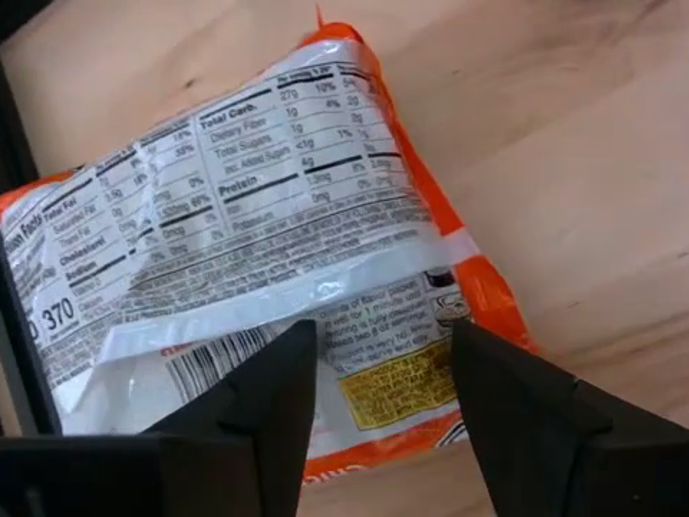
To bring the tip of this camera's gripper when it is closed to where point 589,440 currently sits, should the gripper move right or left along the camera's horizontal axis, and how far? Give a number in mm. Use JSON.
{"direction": "right", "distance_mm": 21}

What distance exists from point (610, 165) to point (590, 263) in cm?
2.7

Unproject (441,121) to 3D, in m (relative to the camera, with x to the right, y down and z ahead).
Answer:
(0.029, -0.040, 0.138)

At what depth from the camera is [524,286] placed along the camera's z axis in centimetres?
12.9

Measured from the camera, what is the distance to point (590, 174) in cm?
12.7

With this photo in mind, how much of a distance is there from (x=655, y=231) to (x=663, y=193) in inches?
0.41

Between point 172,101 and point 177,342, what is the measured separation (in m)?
0.093

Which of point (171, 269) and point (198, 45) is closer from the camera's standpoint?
point (171, 269)

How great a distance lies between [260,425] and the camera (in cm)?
6.1

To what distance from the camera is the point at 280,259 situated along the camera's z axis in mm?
106

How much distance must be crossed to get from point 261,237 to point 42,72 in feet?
0.442

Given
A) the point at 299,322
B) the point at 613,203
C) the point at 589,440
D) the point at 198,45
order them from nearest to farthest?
the point at 589,440 → the point at 299,322 → the point at 613,203 → the point at 198,45

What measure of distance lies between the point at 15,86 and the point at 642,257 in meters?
0.225

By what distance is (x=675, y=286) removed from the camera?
120 millimetres

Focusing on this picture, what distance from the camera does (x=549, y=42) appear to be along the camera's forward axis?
5.15 inches

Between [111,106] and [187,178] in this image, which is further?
[111,106]

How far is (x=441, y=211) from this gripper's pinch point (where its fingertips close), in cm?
3.4

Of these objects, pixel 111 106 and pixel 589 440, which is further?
pixel 111 106

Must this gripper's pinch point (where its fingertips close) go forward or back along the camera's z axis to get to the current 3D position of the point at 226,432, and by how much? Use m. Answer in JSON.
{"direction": "back", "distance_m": 0.051}

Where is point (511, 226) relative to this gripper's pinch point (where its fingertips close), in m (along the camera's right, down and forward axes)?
(0.038, -0.029, 0.021)

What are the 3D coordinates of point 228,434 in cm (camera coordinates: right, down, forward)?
(-1.4, 2.2, 5.8)

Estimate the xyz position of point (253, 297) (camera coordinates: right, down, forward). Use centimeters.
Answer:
(-2.1, 0.9, 10.7)

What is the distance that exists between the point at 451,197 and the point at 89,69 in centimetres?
13.9

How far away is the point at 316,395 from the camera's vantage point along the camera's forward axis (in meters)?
0.101

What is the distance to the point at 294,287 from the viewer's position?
4.12 inches

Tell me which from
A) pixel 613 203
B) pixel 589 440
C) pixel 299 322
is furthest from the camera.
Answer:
pixel 613 203

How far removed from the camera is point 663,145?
0.401 feet
